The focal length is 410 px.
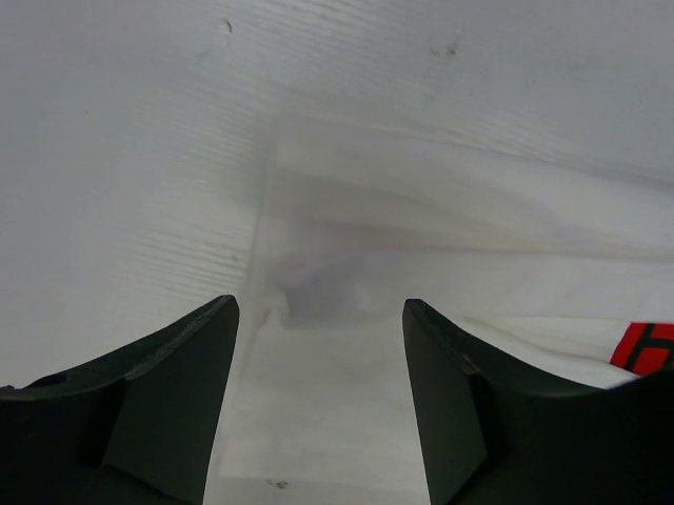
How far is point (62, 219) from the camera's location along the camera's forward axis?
198 mm

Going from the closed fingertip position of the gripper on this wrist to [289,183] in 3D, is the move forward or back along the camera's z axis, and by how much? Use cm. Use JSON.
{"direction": "forward", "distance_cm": 4.7}

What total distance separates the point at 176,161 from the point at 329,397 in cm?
15.5

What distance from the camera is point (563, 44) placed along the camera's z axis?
179 millimetres

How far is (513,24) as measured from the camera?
0.175 m

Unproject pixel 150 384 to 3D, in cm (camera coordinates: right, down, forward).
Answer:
(-3.7, 2.5, 8.2)

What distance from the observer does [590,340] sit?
0.239 m

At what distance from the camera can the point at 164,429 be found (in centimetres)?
8.9

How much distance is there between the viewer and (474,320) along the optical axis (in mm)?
230

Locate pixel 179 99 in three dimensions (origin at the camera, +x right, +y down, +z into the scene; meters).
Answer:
(-0.068, -0.071, 0.181)

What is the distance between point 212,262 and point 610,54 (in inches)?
8.24

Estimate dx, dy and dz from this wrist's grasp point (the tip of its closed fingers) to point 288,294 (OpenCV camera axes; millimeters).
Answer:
(-18, 1, 68)

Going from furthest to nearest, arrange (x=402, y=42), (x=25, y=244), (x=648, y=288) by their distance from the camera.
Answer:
(x=648, y=288)
(x=25, y=244)
(x=402, y=42)

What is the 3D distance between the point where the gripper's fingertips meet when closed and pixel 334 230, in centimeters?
6.5

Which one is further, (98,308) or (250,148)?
(98,308)

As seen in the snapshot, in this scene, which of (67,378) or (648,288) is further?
(648,288)

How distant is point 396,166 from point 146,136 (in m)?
0.116

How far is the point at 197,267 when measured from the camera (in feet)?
0.689

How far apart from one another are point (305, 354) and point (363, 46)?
0.158 metres

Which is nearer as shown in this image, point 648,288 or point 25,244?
point 25,244

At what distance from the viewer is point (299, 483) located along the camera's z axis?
0.271 metres

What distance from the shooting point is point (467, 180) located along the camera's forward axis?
0.200 m

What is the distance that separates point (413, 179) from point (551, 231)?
3.13 inches

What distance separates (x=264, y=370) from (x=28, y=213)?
14.3 centimetres

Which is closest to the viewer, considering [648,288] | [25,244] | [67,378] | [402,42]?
[67,378]

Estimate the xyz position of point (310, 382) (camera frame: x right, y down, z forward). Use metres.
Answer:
(-0.013, 0.072, 0.240)

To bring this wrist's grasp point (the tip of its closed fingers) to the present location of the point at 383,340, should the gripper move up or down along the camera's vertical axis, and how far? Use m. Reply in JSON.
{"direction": "down", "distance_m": 0.029}
